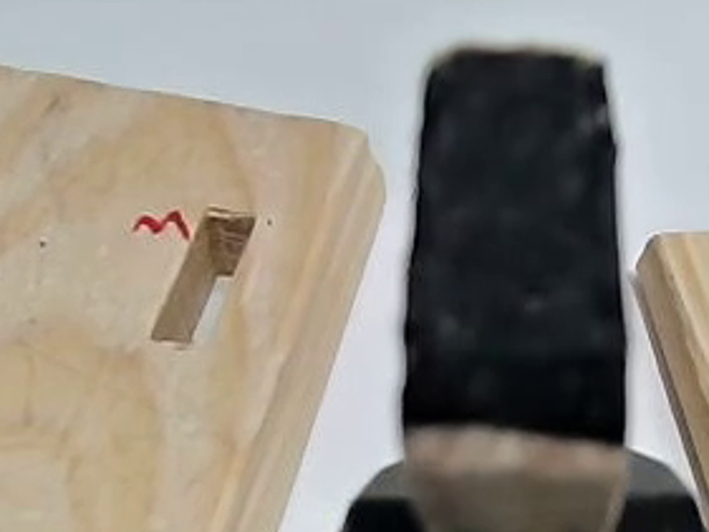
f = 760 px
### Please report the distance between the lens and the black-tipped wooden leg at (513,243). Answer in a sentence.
The black-tipped wooden leg at (513,243) lies at roughly 0.054 metres from the camera.

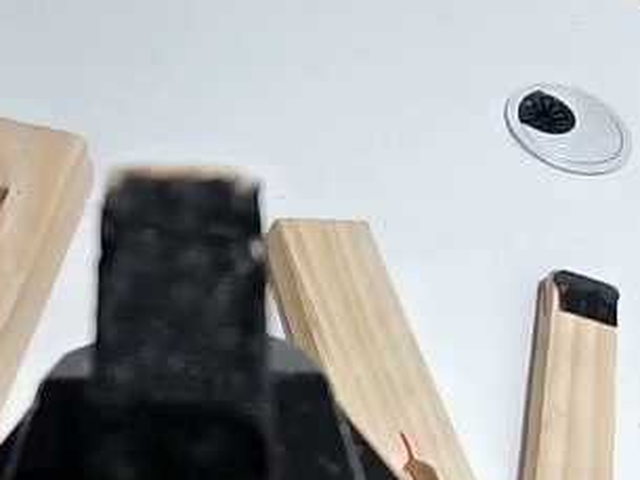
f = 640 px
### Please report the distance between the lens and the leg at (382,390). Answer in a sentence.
The leg at (382,390) lies at roughly 0.209 metres from the camera.

